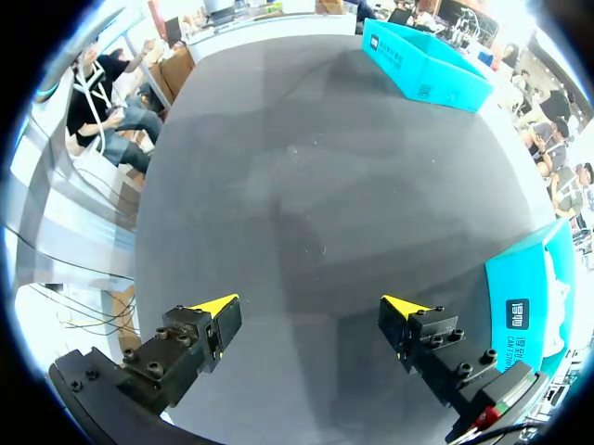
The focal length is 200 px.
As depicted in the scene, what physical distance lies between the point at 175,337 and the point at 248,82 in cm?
56.1

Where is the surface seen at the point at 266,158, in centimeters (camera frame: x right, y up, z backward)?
(-7.3, 11.7, -31.0)

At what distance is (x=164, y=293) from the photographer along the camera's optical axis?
24.4cm

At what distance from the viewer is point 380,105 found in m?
0.354

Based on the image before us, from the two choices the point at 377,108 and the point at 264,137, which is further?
the point at 377,108

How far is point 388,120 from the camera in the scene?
1.108 ft

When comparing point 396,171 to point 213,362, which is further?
point 396,171

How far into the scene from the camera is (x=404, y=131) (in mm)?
330

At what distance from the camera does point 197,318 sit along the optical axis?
62mm

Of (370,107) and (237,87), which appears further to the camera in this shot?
(237,87)

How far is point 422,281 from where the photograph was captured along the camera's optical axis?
245 mm

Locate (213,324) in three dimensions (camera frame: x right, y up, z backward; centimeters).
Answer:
(-4.0, -4.0, -6.8)

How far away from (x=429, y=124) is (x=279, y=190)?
370 millimetres

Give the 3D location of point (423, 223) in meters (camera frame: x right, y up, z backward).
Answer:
(0.179, 0.007, -0.271)

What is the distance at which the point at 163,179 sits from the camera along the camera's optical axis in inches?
12.16

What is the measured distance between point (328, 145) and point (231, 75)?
0.427 m

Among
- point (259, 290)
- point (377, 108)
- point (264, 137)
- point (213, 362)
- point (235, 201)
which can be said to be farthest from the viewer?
point (377, 108)

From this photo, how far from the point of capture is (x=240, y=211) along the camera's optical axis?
0.282 m

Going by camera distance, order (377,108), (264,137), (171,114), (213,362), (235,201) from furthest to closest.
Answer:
(171,114) → (377,108) → (264,137) → (235,201) → (213,362)

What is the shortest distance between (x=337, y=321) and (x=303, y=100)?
1.381 feet

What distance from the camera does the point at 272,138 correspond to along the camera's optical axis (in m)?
0.324

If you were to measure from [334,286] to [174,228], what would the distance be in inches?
10.96

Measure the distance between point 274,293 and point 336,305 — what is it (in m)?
0.084
